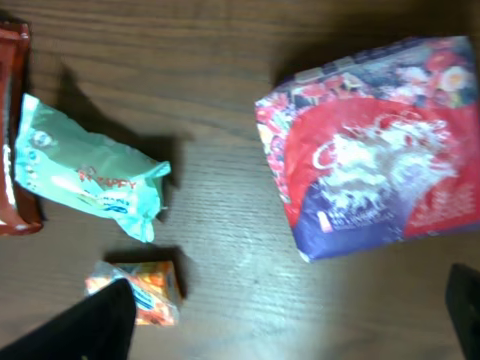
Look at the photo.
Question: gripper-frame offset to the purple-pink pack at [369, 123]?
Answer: right 0.052 m, then up 0.021 m, then forward 0.118 m

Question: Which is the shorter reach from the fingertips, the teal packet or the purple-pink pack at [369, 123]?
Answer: the purple-pink pack

